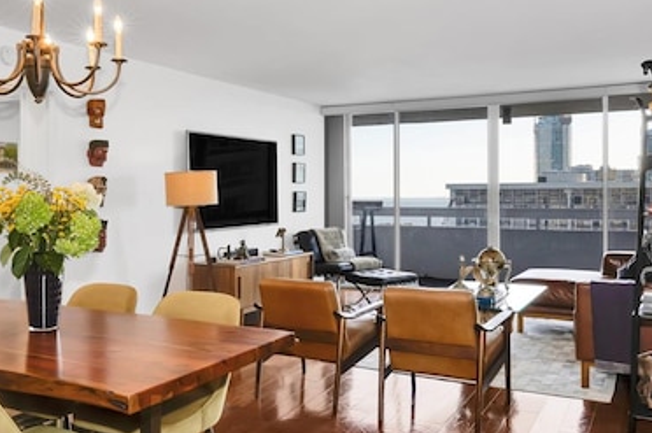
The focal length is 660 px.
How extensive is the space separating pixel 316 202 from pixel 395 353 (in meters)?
5.30

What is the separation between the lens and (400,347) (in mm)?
3762

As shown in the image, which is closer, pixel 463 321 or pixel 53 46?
pixel 53 46

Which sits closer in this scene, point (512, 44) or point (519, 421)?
point (519, 421)

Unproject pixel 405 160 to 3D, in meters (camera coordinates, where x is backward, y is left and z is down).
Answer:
(-8.90, -1.05, -0.75)

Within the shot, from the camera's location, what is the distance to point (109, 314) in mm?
2974

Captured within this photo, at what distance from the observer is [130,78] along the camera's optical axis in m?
5.59

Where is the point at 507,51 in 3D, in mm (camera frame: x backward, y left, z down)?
(-5572, -1491, -1367)

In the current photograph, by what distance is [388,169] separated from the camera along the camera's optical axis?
8979mm

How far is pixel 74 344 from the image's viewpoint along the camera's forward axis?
2.37 meters

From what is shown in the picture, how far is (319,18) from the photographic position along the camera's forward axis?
14.4 ft

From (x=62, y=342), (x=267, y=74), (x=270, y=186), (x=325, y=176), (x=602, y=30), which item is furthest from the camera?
(x=325, y=176)

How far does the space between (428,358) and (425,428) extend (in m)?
0.39

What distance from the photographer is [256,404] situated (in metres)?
4.10

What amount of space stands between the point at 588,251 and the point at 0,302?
23.5 ft

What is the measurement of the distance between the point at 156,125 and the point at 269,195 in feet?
6.64

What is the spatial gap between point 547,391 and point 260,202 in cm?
396

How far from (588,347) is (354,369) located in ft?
5.19

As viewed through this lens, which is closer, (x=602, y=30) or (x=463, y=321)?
(x=463, y=321)

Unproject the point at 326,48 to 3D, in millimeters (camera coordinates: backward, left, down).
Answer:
(-5342, 0, -1366)

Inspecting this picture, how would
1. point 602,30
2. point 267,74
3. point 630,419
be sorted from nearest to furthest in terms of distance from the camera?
1. point 630,419
2. point 602,30
3. point 267,74

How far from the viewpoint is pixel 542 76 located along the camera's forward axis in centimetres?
677

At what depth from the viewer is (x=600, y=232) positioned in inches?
318
